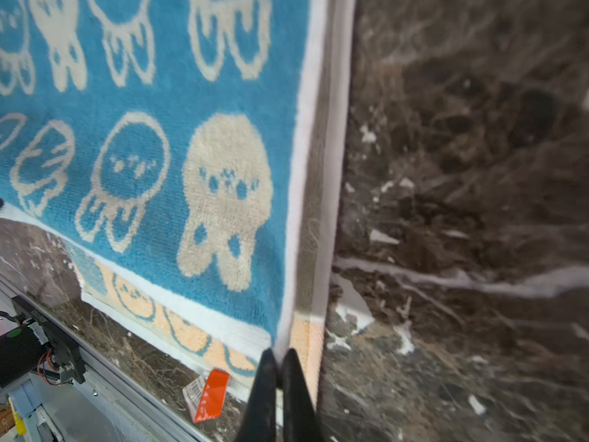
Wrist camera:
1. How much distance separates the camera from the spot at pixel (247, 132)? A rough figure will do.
Its depth is about 10 centimetres.
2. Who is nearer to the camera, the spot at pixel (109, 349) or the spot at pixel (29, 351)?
Looks like the spot at pixel (109, 349).
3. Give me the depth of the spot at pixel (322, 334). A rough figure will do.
12 centimetres from the camera.
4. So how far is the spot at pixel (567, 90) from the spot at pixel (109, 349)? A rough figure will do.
Best guess: 38 centimetres.
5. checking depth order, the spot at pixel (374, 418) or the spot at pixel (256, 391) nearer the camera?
Looks like the spot at pixel (256, 391).
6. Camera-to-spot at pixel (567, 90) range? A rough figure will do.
Roughly 7 centimetres from the viewpoint.
